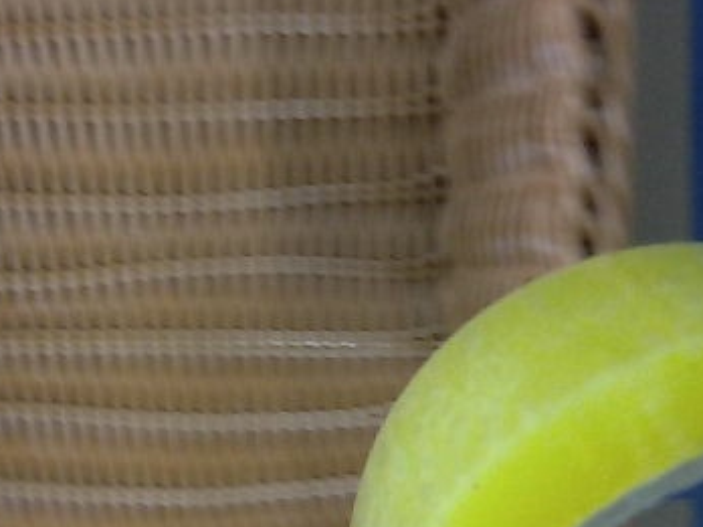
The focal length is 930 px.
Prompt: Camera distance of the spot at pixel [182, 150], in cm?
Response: 26.1 cm.

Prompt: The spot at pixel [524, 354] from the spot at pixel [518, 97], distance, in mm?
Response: 99 mm.

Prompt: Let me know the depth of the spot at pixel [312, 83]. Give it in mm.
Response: 257 mm.

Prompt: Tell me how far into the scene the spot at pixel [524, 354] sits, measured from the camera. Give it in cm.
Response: 12.5 cm.

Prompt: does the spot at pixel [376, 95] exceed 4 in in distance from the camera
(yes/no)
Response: Yes.

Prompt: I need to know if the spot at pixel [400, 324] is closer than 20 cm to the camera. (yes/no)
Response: No.

